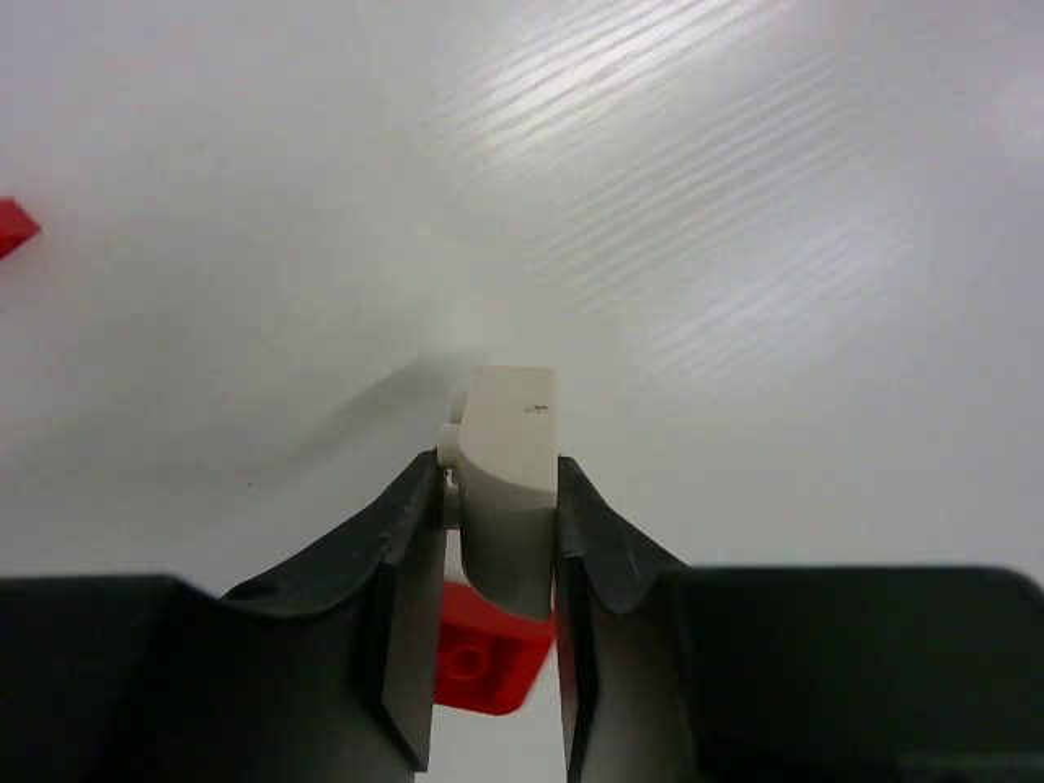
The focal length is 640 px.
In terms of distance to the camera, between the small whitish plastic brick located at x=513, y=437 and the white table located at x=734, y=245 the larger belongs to the white table.
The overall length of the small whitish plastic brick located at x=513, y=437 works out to 2.0 inches.
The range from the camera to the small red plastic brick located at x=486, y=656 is 7.4 inches.
